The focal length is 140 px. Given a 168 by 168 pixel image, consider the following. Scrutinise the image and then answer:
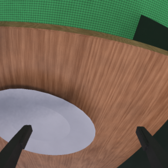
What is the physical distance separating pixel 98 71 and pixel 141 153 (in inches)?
28.19

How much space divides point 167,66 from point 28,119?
25.4 centimetres

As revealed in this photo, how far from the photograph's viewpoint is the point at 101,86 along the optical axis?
19.2 centimetres

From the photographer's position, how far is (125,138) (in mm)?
293

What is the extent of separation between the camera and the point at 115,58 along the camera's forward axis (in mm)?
165

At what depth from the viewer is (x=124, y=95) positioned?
0.669 feet

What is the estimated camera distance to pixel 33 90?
169 mm

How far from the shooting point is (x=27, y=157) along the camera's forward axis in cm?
37.5

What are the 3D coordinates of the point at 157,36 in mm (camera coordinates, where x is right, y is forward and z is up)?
(424, 669, 275)

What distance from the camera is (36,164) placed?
422mm

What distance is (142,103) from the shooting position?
21.8cm

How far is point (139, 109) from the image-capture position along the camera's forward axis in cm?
22.8

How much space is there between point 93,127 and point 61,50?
13.8 cm

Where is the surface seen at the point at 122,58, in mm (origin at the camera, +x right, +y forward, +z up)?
(48, 165, 32)

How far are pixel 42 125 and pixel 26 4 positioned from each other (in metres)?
0.942

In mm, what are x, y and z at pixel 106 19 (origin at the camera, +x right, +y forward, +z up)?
(165, 908, 481)
